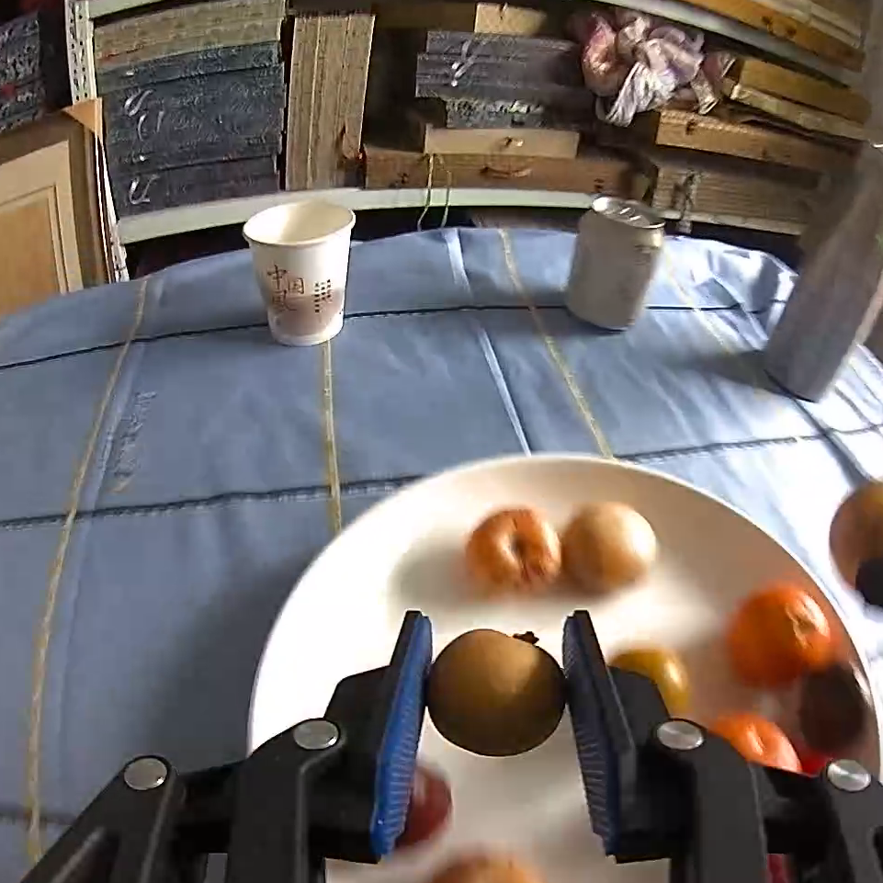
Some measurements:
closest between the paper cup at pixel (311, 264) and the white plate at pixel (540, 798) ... the white plate
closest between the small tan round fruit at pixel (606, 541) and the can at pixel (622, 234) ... the small tan round fruit
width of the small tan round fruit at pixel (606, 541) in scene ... 4.3 cm
